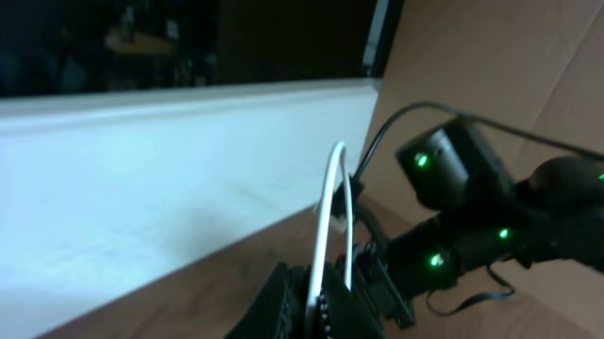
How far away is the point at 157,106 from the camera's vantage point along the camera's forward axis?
18.58 inches

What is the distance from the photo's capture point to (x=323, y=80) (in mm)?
839

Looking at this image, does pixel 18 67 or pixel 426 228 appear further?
pixel 18 67

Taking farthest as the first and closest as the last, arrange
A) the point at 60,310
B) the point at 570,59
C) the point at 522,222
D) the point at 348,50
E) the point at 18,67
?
1. the point at 348,50
2. the point at 570,59
3. the point at 60,310
4. the point at 18,67
5. the point at 522,222

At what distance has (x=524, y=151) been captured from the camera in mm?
738

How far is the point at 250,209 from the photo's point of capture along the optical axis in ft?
2.485

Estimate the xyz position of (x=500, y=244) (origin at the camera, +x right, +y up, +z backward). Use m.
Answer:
(0.154, -0.058, -0.238)

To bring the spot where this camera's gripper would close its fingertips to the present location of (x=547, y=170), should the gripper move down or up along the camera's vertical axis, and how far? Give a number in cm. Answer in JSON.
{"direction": "up", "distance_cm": 3.3}

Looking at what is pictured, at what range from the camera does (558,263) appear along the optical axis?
0.753 m

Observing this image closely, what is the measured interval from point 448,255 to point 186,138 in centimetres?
44.3

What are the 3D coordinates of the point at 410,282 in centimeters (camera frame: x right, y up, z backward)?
(9.1, -9.7, -26.2)

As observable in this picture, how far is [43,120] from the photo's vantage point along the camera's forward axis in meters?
0.373

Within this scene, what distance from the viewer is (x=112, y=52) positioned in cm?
47.5

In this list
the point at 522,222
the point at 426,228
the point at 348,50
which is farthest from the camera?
the point at 348,50

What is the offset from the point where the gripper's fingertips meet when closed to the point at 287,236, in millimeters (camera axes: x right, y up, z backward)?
(-44, -147, -731)

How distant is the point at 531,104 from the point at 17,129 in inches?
36.91

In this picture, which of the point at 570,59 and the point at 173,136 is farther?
the point at 570,59

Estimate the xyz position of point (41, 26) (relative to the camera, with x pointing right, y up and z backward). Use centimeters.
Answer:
(-35.3, 19.3, -40.8)

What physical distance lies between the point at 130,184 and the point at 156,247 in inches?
6.40

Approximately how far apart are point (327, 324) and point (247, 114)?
575 mm

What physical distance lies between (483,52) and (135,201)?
0.828m

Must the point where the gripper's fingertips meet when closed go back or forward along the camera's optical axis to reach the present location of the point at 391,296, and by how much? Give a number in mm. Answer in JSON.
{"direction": "forward", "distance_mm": 153}

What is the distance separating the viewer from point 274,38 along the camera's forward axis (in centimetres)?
68.4

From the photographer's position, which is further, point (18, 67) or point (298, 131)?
point (298, 131)

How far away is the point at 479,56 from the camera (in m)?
0.746

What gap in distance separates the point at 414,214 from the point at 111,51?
0.892 meters

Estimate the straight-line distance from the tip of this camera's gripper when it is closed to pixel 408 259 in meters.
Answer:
0.198
